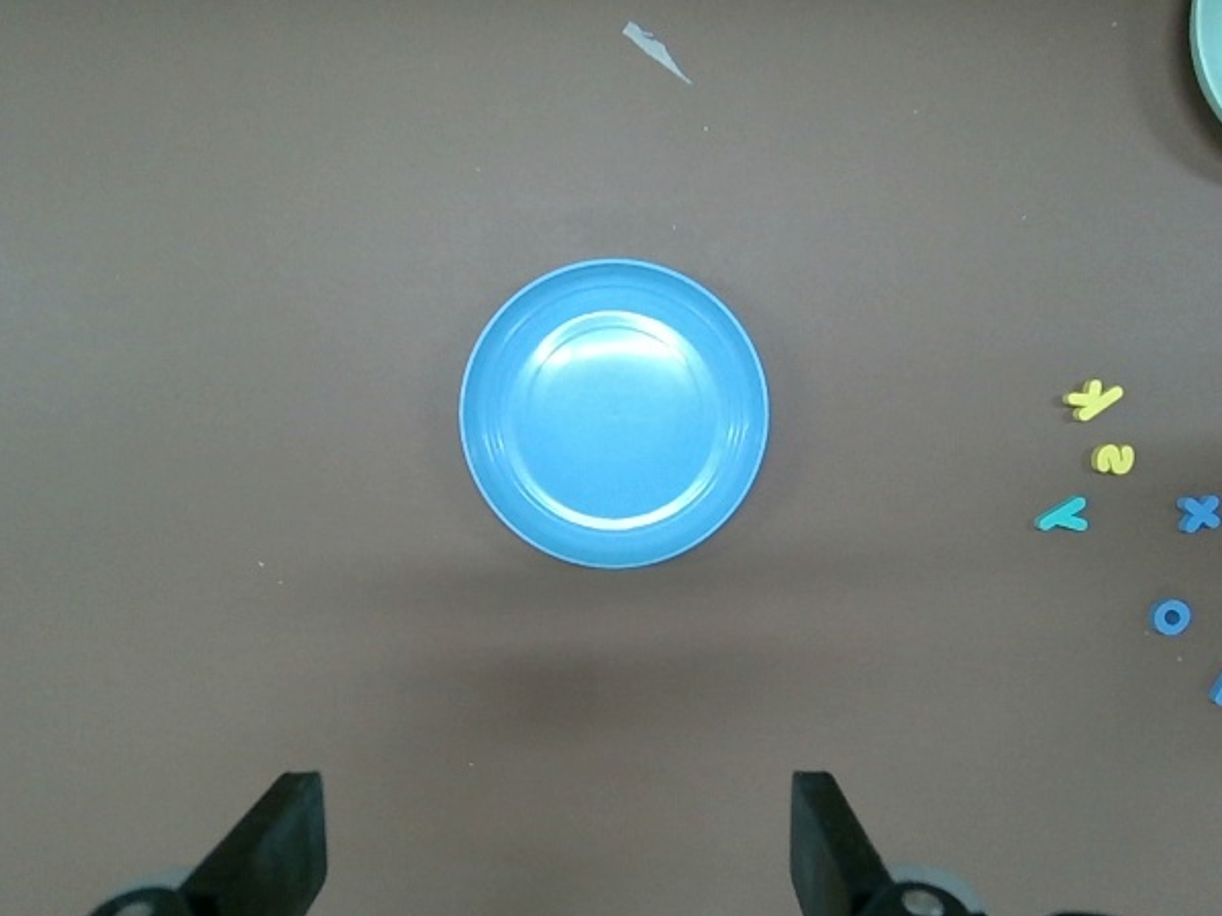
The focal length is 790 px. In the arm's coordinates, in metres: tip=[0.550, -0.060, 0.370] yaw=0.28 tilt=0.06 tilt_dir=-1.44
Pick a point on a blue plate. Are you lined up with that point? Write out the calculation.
Blue plate: at (615, 388)
Spot straight below the gripper: (599, 504)
Gap right in the image ≈ 0.011 m
Gap up in the image ≈ 0.076 m
Image right, in the arm's axes = (cos(yaw), sin(yaw)) = (cos(0.28), sin(0.28)) = (0.961, 0.276)
Image up, in the arm's axes = (-sin(yaw), cos(yaw)) = (-0.276, 0.961)
Move = gap right × image right + gap up × image up = 0.011 × (0.961, 0.276) + 0.076 × (-0.276, 0.961) = (-0.010, 0.076) m
New position = tip + move = (0.550, -0.060) + (-0.010, 0.076) = (0.540, 0.016) m
Length of the move = √((-0.010)² + 0.076²) = 0.077 m
Lined up (within 0.02 m)? 0.077 ≥ 0.02, so no
